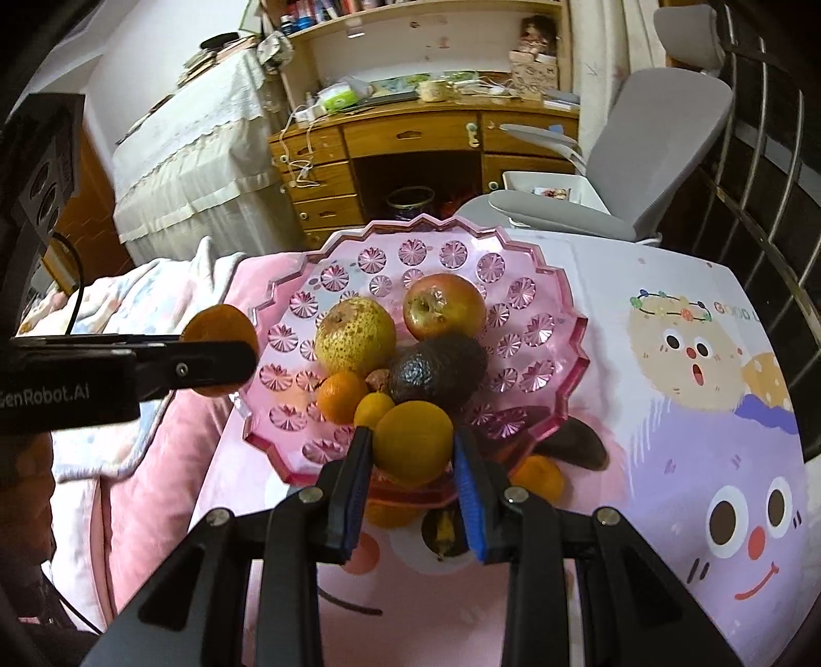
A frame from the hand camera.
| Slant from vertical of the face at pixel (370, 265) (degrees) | 46 |
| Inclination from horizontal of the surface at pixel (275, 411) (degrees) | 46 |
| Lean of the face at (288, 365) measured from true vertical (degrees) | 48 |
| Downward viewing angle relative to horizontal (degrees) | 49 |
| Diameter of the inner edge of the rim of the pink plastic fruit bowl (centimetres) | 25.6 |
